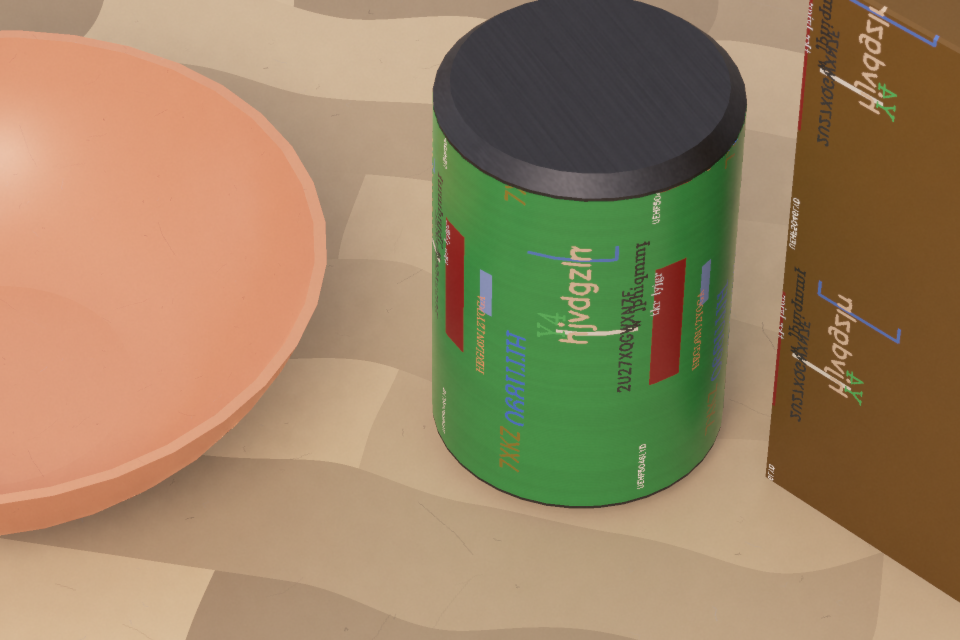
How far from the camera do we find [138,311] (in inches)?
36.93

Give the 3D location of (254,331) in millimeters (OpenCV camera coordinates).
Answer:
(-57, 3, 907)

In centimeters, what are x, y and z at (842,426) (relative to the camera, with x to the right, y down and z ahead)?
(8.8, 2.6, 86.9)

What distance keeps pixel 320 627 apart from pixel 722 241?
0.134 m

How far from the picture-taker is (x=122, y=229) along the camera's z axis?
949mm

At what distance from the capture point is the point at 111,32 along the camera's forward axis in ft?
3.381

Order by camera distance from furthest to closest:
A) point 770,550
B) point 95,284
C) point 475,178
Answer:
point 95,284 → point 770,550 → point 475,178

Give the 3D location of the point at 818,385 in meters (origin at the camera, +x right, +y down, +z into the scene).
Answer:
(0.082, 0.016, 0.868)

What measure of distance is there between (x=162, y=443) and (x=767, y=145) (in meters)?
0.204

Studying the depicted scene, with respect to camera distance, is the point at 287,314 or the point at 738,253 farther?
the point at 738,253

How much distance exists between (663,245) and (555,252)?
0.083 ft

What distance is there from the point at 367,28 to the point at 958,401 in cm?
26.6

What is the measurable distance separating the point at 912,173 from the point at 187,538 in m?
0.207

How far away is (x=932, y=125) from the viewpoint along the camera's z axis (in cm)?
79.1

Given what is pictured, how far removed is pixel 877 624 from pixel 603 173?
135 millimetres

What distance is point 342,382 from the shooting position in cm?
92.7

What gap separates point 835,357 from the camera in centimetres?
85.8

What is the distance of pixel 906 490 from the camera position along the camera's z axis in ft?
2.836

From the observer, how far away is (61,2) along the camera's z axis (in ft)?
3.413

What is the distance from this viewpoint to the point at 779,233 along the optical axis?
970mm

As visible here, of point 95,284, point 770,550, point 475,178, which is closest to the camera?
point 475,178

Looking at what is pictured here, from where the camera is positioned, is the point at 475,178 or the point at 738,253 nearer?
the point at 475,178

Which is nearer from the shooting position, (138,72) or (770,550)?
(770,550)
